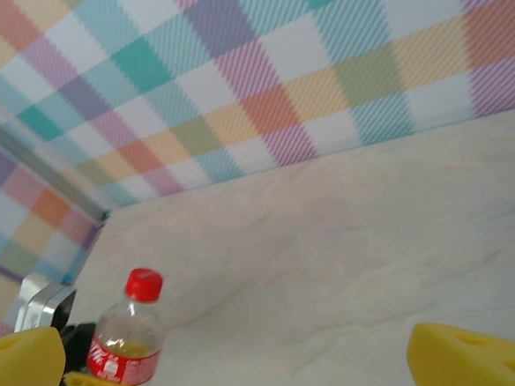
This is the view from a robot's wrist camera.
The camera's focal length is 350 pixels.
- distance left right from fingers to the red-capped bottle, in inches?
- Left: 3.4 inches.
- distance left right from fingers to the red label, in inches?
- Left: 4.1 inches.
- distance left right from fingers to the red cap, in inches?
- Left: 2.9 inches.
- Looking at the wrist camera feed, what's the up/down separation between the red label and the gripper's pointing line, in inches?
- Down: 6.8 inches.
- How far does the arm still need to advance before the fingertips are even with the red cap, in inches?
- Approximately 6.5 inches.
